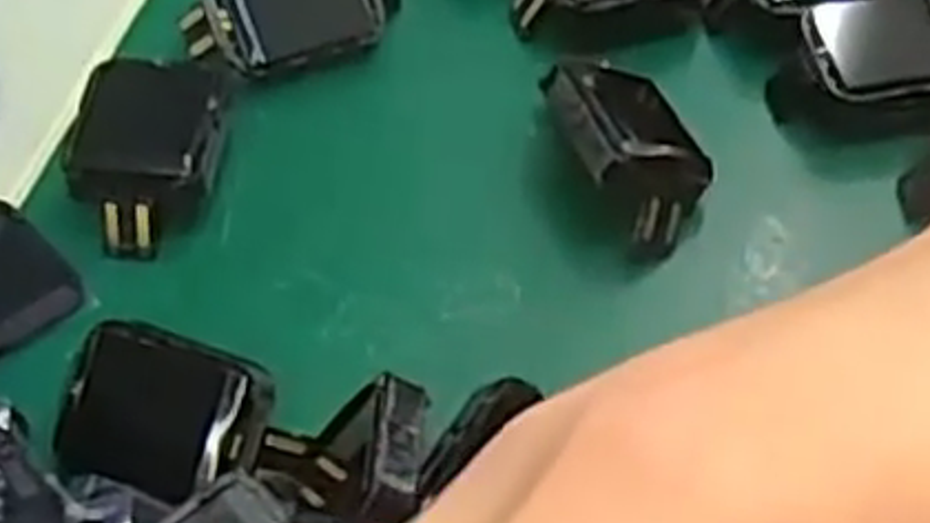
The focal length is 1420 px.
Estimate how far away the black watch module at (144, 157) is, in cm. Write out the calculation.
Endpoints: (144, 58), (144, 259)
Real span: about 4.6 cm
Span in pixels = 259 - 58 = 201 px
Distance from the camera = focal length * real span / span in pixels = 1420 * 4.6 / 201 = 32.5 cm
